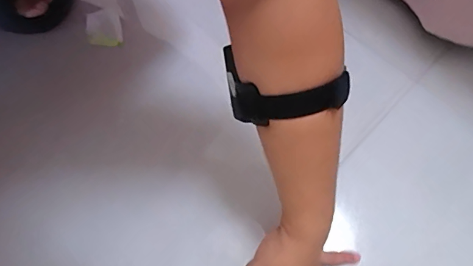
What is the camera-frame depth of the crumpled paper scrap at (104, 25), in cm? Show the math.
Edges: (104, 8), (104, 46)
True span across the view ≈ 5.2 cm
Span in pixels = 46 - 8 = 38 px
Focal length ≈ 400 px
Depth = focal length · true span / span in pixels = 400 · 5.2 / 38 = 54.7 cm
